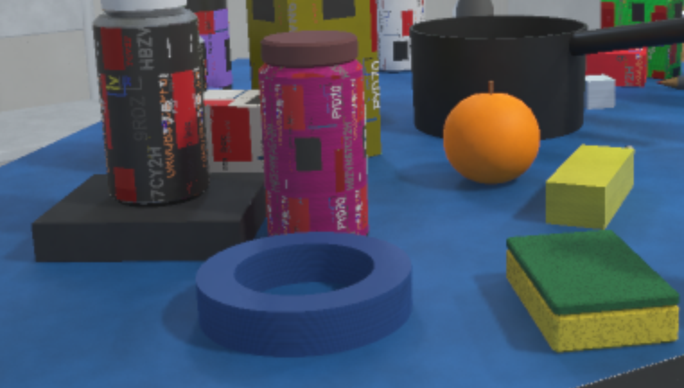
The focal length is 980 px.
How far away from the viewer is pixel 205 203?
64.9cm

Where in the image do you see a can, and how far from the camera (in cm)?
(395,22), 120.8 cm

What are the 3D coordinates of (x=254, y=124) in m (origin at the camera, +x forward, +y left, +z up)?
(0.731, 0.065, 0.051)

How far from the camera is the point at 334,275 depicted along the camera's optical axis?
0.577m

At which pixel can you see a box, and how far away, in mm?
[151,229], 621 mm

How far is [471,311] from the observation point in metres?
0.531

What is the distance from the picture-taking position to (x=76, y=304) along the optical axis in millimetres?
569

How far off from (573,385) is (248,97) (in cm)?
38.9

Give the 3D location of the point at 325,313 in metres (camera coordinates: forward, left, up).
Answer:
(0.485, 0.008, -0.058)

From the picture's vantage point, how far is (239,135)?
73.6cm

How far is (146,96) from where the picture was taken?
621mm

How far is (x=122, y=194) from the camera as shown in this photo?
2.120 feet

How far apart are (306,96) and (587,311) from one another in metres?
0.213

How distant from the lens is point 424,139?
2.949 feet
